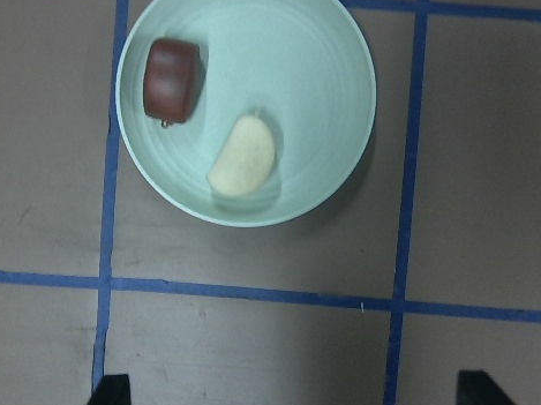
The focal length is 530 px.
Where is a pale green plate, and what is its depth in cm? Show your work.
Pixel: (285, 55)
Edge pixels: (117, 94), (375, 94)
Span in the image = 375 - 117 = 258 px
True span ~ 19.9 cm
Distance = focal length * true span / span in the image = 530 * 19.9 / 258 = 40.9 cm
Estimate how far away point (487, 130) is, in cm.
43.0
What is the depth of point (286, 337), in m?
0.440
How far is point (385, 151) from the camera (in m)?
0.433
